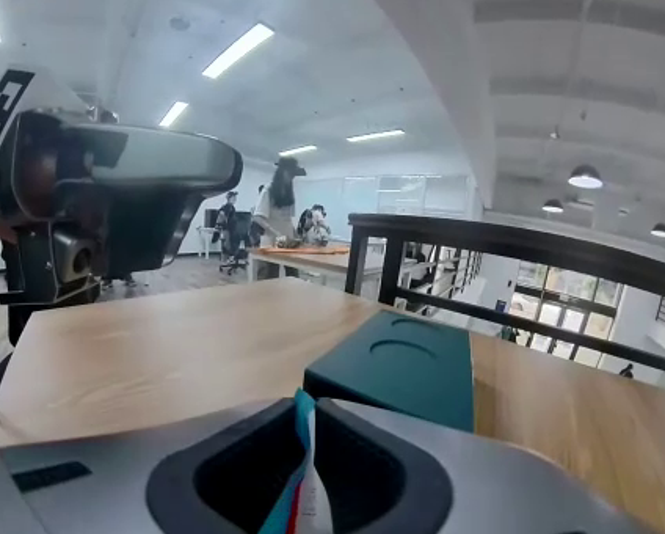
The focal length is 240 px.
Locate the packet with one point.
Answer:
(298,492)

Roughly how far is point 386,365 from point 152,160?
27.4 centimetres

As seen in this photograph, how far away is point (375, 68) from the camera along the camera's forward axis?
3.461 meters

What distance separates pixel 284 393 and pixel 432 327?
10.03 inches

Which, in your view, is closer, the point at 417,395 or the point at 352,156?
the point at 417,395

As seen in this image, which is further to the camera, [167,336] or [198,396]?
[167,336]

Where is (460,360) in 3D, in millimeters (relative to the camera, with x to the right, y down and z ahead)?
(164, 115, 272)

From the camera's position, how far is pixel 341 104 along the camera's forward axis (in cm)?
481.4

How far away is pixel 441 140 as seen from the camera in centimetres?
517.9

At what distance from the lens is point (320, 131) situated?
6.081 meters

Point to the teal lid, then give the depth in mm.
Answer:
(410, 371), 242 mm

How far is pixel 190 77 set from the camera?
3.386 meters

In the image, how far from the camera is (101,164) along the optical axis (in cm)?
9.3

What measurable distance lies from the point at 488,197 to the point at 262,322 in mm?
7019

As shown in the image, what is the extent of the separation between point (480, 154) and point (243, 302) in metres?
4.662

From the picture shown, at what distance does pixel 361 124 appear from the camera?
5.486m

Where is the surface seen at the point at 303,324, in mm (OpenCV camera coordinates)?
(-65, 131, 526)

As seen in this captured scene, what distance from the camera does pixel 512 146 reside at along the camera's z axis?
4.715m

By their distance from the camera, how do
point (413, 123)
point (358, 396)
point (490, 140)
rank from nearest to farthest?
point (358, 396)
point (490, 140)
point (413, 123)
